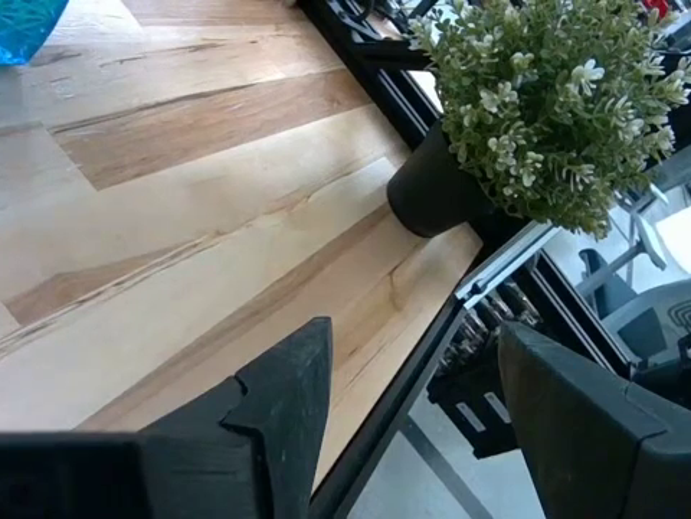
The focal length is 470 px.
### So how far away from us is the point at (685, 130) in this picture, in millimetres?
336 mm

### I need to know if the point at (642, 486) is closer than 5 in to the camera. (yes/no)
yes

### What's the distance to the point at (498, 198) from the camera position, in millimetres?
319 mm

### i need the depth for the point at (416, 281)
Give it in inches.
14.6 in

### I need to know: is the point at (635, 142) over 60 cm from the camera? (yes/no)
no

